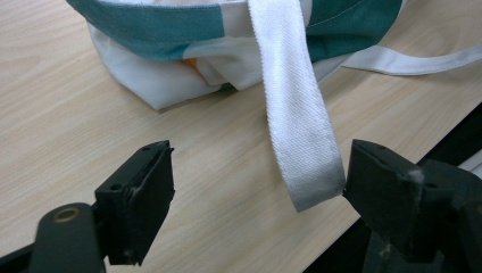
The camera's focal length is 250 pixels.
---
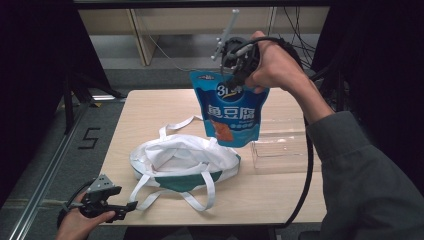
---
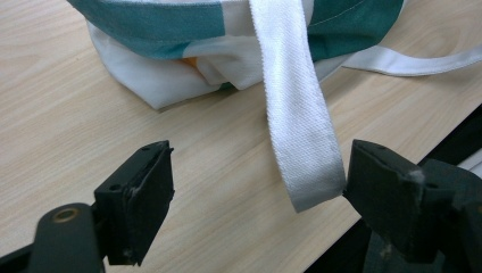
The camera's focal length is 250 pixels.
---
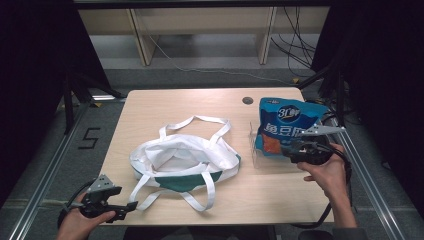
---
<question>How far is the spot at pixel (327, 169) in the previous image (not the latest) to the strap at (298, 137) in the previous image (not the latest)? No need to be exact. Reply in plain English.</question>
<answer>The spot at pixel (327, 169) in the previous image (not the latest) and the strap at (298, 137) in the previous image (not the latest) sit about 2 centimeters from each other.</answer>
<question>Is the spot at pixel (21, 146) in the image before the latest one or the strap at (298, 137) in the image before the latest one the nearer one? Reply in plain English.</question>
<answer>For the spot at pixel (21, 146) in the image before the latest one versus the strap at (298, 137) in the image before the latest one, closer to the camera is the strap at (298, 137) in the image before the latest one.</answer>
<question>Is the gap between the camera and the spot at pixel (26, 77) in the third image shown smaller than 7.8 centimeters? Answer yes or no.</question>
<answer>No.</answer>
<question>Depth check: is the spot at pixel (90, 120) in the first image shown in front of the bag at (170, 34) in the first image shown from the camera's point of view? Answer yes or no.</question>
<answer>No.</answer>
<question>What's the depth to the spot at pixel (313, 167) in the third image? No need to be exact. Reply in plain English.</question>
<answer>Seen from the camera, the spot at pixel (313, 167) in the third image lies at a depth of 10 centimeters.</answer>
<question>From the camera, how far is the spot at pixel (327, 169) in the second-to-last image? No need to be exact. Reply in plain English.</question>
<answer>The range from the camera to the spot at pixel (327, 169) in the second-to-last image is 10 centimeters.</answer>
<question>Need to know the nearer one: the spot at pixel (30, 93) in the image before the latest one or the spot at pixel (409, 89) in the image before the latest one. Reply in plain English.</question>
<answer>Out of the spot at pixel (30, 93) in the image before the latest one and the spot at pixel (409, 89) in the image before the latest one, closest to the camera is the spot at pixel (30, 93) in the image before the latest one.</answer>
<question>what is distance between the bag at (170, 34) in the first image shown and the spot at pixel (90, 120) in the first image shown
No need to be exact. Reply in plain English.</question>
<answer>Taking depth into account, the bag at (170, 34) in the first image shown and the spot at pixel (90, 120) in the first image shown are 10 centimeters apart.</answer>
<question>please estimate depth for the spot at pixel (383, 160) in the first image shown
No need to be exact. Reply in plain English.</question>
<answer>The camera sees the spot at pixel (383, 160) in the first image shown at a depth of 7 centimeters.</answer>
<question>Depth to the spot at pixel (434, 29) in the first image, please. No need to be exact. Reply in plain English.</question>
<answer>In camera coordinates, the spot at pixel (434, 29) in the first image has a depth of 24 centimeters.</answer>
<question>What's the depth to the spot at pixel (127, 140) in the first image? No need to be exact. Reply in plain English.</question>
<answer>Relative to the camera, the spot at pixel (127, 140) in the first image sits at a depth of 17 centimeters.</answer>
